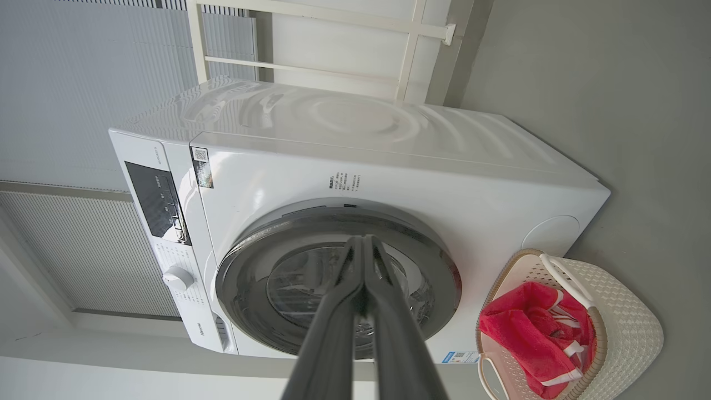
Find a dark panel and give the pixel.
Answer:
(158, 200)

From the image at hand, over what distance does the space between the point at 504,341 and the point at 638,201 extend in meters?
0.322

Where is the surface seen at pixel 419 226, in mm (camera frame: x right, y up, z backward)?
(113, -10, -476)

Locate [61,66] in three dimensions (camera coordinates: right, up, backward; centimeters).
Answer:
(-127.7, 67.6, -113.8)

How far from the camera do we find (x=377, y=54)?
123.7cm

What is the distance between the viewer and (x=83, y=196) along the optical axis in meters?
1.453

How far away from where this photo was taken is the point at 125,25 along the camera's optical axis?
1076 mm

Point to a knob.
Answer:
(177,278)

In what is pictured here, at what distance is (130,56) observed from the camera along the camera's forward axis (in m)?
1.140

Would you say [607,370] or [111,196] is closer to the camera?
[607,370]

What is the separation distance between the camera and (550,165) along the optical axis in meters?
0.515

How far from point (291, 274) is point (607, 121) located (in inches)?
26.57

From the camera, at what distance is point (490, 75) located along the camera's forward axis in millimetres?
934

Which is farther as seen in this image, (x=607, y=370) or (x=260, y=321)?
(x=260, y=321)

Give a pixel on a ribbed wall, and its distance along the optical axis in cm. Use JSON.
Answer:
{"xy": [83, 83], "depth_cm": 118.2}

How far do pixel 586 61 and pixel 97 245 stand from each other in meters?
2.339

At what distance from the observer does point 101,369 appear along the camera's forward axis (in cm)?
163.9

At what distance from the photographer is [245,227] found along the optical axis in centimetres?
50.3

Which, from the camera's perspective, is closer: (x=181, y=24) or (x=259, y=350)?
(x=259, y=350)

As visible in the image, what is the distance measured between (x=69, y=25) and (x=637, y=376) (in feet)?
6.621
